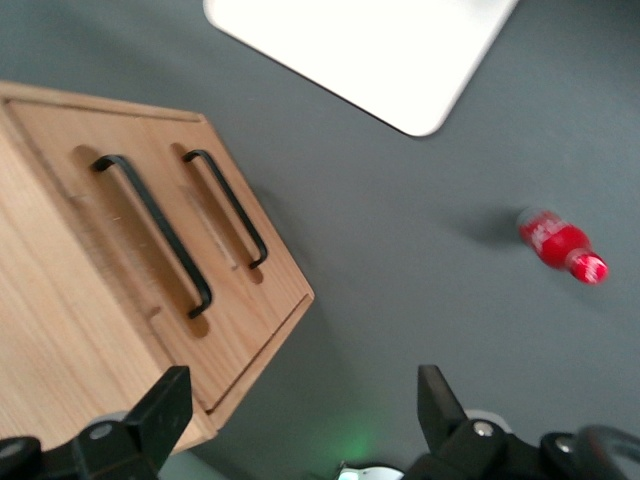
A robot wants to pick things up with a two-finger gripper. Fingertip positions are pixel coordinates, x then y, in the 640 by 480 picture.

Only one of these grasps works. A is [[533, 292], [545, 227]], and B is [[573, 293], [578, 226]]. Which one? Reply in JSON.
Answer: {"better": "B", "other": "misses"}

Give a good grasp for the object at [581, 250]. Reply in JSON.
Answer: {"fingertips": [[557, 274], [591, 238]]}

